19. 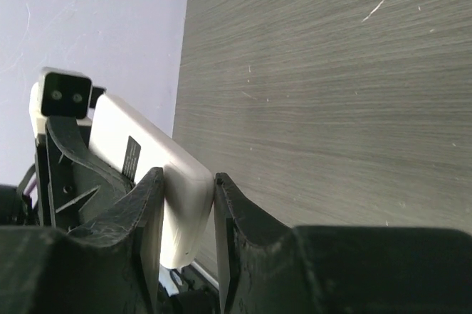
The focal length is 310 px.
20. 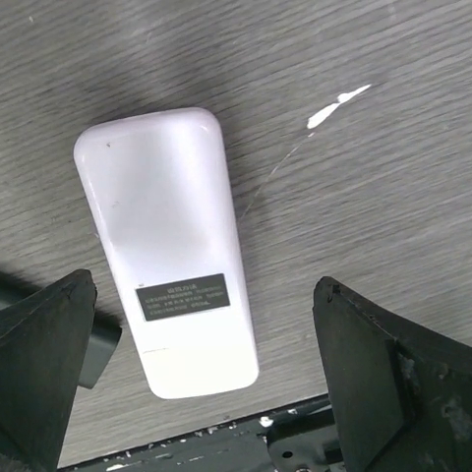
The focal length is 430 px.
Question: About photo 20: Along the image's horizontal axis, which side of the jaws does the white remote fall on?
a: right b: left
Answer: b

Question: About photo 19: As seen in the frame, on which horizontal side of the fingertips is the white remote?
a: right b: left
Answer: b

